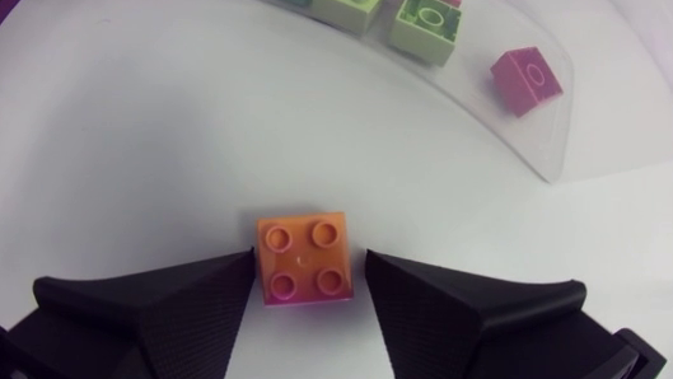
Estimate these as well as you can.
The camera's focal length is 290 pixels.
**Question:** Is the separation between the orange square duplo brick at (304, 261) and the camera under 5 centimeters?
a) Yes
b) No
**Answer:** b

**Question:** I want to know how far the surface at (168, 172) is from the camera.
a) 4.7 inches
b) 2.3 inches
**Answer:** a

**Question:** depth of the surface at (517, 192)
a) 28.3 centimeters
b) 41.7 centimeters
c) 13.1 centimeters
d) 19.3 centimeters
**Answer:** c

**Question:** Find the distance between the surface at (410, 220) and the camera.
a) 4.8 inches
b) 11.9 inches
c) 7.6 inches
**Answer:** a

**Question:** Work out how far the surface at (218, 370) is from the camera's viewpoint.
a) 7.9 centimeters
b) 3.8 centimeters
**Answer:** a

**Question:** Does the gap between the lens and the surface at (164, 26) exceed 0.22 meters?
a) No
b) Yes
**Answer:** a

